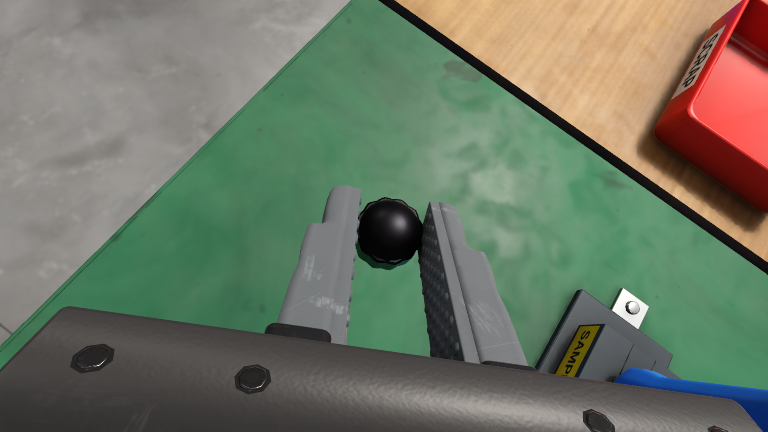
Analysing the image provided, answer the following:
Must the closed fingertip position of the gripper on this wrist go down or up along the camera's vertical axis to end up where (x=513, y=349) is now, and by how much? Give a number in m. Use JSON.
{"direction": "down", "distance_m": 0.028}

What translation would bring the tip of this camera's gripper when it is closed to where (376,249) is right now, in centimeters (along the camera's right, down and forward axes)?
(-0.5, 1.1, -1.2)

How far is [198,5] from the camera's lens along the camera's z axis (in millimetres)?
1253

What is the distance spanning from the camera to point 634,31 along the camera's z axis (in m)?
0.390

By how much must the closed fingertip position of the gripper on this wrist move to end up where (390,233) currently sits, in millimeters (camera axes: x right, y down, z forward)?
(0, 5, -13)

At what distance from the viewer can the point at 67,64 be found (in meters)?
1.146

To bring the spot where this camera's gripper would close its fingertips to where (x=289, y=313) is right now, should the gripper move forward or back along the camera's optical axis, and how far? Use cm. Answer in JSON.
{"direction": "back", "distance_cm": 6.7}

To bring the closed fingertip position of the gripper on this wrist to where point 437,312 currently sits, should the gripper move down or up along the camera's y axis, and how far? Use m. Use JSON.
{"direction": "down", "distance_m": 0.025}

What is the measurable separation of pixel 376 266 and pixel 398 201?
0.025 meters

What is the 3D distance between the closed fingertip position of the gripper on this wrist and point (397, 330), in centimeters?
15.4

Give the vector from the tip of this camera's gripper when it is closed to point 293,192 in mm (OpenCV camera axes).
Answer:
(-68, -18, 150)

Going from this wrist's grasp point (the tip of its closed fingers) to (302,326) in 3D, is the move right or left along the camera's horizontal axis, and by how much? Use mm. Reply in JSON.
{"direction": "left", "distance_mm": 18}

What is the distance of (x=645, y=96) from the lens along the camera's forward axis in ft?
1.216

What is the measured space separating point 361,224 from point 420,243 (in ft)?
0.072

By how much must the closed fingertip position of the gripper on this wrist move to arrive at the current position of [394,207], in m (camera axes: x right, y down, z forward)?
(0.001, -0.004, -0.009)

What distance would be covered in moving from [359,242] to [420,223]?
23 millimetres

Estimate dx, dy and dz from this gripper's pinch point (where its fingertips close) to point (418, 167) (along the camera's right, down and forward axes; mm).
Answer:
(24, -38, 169)

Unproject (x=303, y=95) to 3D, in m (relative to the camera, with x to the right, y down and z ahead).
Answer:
(-0.063, -0.094, 0.325)

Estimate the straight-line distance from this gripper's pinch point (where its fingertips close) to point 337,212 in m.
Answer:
0.030

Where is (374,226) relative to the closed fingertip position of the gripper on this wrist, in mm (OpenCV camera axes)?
(-5, 3, -12)
